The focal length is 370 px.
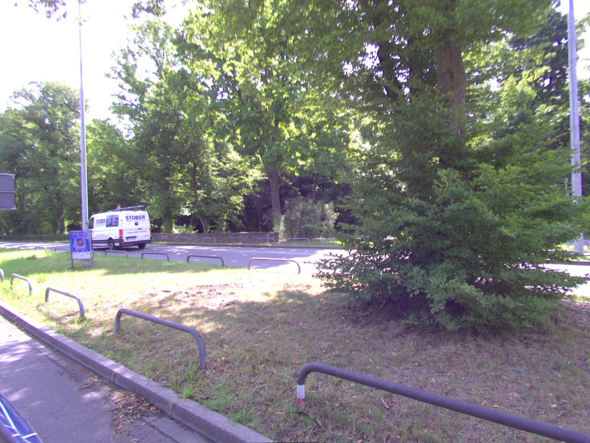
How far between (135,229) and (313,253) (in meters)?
10.4

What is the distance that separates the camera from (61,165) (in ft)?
156

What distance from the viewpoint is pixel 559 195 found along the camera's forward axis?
172 inches

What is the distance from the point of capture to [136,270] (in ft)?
35.6

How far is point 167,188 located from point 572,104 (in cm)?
3746

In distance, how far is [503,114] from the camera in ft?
16.4

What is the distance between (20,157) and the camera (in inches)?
2065

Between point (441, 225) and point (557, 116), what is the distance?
1.93 meters

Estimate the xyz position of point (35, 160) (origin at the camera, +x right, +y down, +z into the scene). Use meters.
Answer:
(-34.30, -7.84, 48.23)

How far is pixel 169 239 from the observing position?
32628 millimetres

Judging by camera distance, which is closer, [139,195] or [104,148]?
[104,148]

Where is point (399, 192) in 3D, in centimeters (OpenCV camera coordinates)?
(129, -35, 456)

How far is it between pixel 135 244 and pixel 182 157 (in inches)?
474

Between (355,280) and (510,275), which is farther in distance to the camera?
(355,280)

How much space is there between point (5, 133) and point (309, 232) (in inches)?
1959

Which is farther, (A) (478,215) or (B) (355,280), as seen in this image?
(B) (355,280)

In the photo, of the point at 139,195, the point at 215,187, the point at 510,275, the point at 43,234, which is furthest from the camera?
the point at 43,234

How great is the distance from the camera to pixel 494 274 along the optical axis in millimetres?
3863

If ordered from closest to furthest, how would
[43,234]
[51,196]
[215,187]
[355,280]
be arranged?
[355,280]
[215,187]
[51,196]
[43,234]

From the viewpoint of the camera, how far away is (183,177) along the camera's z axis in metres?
32.4

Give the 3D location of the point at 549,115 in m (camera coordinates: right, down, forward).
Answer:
(2.95, -1.19, 4.30)

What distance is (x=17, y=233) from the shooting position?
207 ft

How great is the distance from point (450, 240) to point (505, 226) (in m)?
0.57
